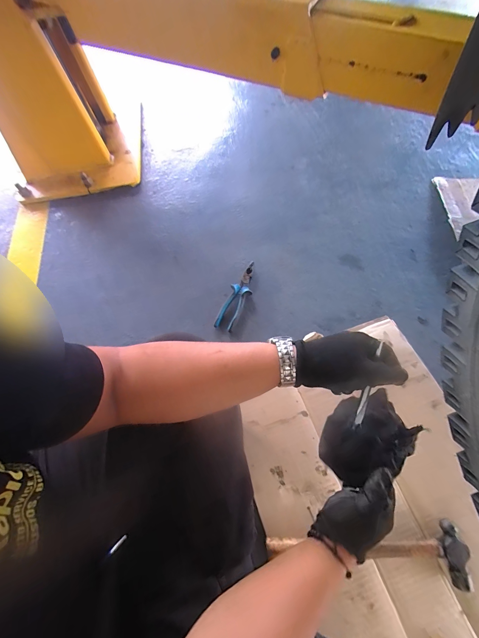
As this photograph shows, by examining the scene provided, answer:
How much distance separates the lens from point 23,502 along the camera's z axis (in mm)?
215

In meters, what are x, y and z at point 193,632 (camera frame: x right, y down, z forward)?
(-0.052, 0.353, 0.291)

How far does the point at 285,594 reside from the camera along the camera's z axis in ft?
0.986

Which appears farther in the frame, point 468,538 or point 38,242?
point 38,242

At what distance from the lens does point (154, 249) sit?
76.4 centimetres

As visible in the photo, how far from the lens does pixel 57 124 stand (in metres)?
0.926

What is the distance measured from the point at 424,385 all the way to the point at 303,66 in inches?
24.44

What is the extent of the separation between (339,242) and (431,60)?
407 millimetres

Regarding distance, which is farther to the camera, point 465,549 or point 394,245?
point 394,245

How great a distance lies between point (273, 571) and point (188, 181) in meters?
0.963

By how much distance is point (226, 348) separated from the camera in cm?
32.9

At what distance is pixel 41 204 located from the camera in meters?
0.849

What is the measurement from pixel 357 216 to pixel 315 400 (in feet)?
1.779

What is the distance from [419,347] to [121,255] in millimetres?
810

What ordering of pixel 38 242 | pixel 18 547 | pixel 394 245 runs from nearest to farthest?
1. pixel 18 547
2. pixel 394 245
3. pixel 38 242

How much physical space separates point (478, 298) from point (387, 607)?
0.533 meters

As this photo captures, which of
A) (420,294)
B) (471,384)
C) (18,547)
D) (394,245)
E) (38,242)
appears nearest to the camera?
(18,547)

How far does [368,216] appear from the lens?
0.751m

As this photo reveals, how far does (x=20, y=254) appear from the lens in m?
0.765

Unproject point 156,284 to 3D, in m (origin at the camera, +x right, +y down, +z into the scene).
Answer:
(-0.232, -0.096, 0.720)

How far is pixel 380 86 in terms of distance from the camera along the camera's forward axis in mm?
388

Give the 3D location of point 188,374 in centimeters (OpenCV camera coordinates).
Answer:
(-6.0, 6.6, 30.7)

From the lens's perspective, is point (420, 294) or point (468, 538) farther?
point (420, 294)
